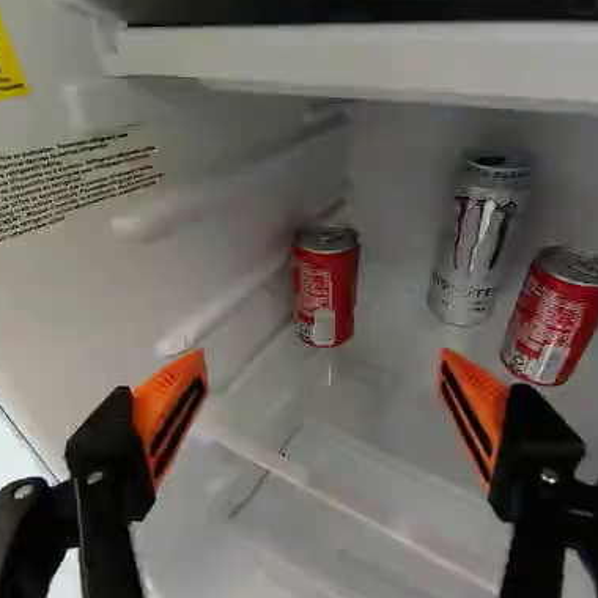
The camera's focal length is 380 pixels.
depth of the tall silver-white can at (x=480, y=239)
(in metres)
0.310
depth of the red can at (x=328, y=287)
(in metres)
0.305
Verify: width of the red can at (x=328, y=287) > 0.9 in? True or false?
True
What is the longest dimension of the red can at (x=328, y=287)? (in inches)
4.2
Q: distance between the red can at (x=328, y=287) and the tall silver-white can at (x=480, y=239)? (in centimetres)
13.2
